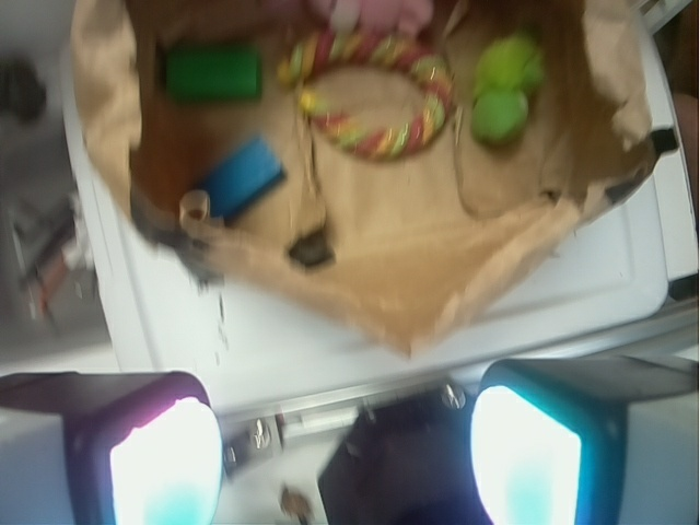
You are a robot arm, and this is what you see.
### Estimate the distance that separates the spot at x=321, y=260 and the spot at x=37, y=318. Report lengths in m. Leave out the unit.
0.285

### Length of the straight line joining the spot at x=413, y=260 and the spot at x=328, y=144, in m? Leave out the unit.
0.115

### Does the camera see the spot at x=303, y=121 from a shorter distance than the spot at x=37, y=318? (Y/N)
Y

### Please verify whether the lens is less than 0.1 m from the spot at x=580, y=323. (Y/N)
N

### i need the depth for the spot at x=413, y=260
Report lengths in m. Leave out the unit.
0.286

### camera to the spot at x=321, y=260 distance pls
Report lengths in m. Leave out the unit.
0.286

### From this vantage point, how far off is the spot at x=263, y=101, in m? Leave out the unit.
0.280

